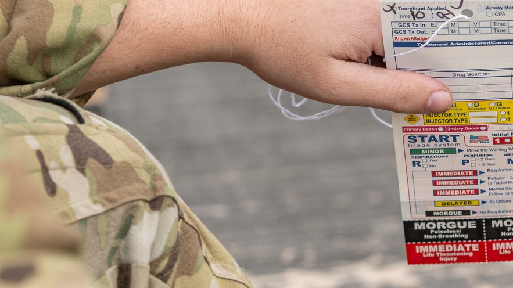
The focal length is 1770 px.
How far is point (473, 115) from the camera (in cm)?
114.8
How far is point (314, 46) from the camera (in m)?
1.144
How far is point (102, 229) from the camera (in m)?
0.984
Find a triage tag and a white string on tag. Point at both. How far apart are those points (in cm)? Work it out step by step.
Triage tag: pixel (491, 104), depth ~ 114.2 cm
White string on tag: pixel (337, 108), depth ~ 120.2 cm
Difference across the image ~ 9.7 cm
Depth difference = 120.2 - 114.2 = 6.0 cm
Total distance = sqrt(difference across the image**2 + depth difference**2) = sqrt(9.7**2 + 6.0**2) = 11.4 cm
